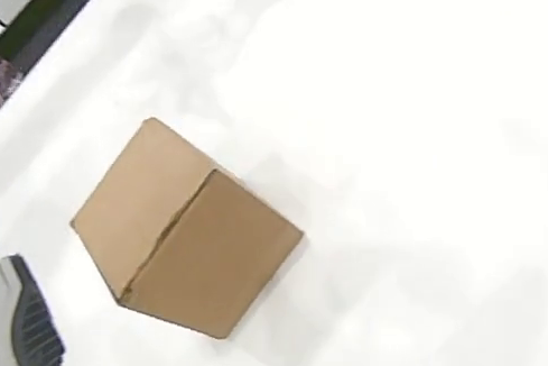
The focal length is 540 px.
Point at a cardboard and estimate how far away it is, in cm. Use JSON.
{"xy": [186, 246], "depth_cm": 27.1}
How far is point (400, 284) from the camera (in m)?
0.273
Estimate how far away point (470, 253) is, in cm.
25.9
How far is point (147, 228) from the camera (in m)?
0.269
